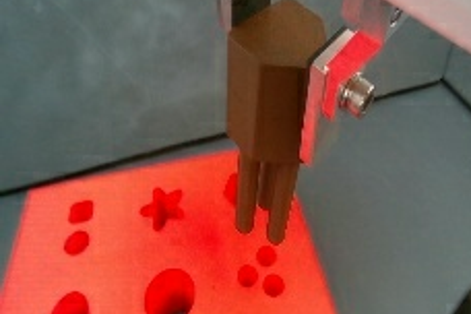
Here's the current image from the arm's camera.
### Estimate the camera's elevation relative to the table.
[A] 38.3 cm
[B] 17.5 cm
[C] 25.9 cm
C

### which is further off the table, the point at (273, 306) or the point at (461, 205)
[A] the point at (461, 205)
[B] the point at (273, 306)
B

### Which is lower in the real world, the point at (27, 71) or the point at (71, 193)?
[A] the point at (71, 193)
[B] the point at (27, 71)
A

